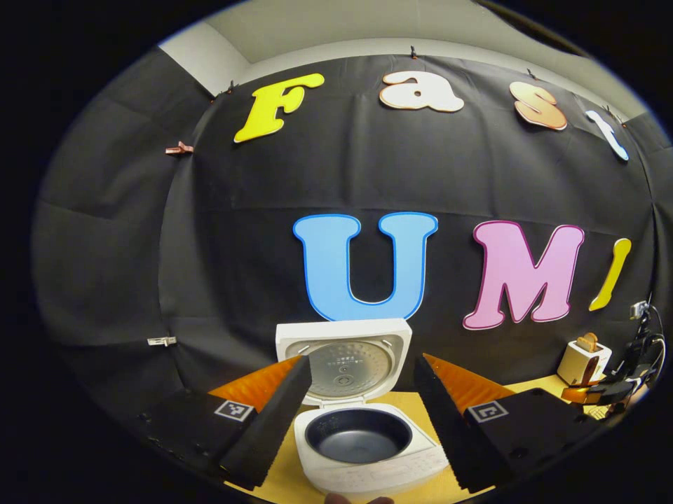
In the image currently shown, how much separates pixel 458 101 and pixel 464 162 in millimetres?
232

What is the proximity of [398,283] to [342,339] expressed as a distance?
0.212 meters

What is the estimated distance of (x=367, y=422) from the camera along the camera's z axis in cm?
36.0

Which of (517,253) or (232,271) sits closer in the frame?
(517,253)

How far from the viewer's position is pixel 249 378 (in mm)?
105

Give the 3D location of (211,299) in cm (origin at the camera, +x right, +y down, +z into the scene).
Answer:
(-41.6, 17.1, 64.2)

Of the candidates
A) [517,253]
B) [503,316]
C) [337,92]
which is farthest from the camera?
[337,92]

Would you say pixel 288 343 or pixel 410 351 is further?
pixel 410 351

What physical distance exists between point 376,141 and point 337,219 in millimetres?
244

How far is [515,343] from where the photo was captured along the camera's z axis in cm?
42.4

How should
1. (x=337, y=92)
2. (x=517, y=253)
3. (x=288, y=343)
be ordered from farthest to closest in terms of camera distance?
(x=337, y=92), (x=517, y=253), (x=288, y=343)

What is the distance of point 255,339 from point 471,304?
635mm

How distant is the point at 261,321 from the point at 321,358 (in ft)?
1.086

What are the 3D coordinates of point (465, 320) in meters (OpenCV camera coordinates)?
(0.310, 0.192, 0.454)

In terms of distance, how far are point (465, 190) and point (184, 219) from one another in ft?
2.741

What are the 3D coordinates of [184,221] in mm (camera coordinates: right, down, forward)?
(-519, -118, 629)

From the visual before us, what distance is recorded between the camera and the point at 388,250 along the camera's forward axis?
19.18 inches

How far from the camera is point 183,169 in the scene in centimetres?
62.9

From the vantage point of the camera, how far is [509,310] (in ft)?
1.372

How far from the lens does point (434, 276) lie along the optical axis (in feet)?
1.526

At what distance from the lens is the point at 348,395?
0.389 m

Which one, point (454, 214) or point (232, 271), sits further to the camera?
point (232, 271)

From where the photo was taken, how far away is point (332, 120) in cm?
51.1
